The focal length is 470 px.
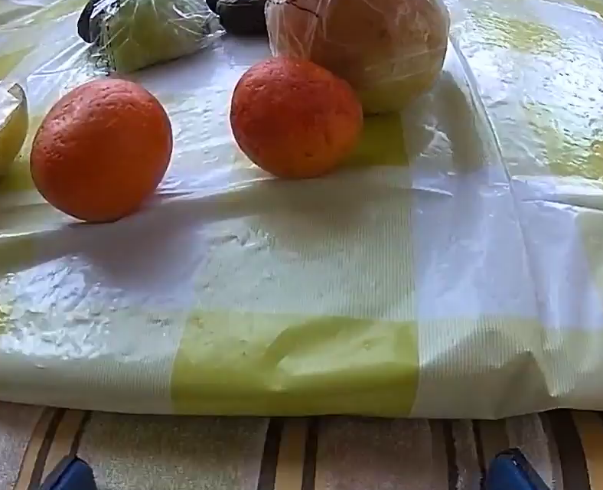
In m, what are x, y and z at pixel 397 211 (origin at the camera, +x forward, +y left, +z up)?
(0.135, -0.028, 0.010)

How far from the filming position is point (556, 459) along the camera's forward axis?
0.10m

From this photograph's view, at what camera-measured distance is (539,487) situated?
3.06 inches

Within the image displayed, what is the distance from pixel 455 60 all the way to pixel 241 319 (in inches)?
6.45

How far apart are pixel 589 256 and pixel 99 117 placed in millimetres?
144

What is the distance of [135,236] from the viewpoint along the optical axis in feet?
0.44

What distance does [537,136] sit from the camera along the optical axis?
6.36 inches

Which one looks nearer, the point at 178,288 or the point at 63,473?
the point at 63,473

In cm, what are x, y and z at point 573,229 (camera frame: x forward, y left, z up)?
(12.9, -8.4, 0.8)

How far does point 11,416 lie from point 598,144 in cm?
22.8

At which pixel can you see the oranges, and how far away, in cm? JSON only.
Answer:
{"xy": [102, 149], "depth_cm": 11.7}

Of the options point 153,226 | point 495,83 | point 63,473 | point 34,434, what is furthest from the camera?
point 495,83

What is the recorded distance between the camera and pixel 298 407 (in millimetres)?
103

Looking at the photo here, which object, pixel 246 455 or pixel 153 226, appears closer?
pixel 246 455

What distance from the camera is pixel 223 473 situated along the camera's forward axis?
0.317 feet

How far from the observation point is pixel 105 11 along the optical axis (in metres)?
0.20

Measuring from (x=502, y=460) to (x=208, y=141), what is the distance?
137mm

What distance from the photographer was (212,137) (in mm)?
167
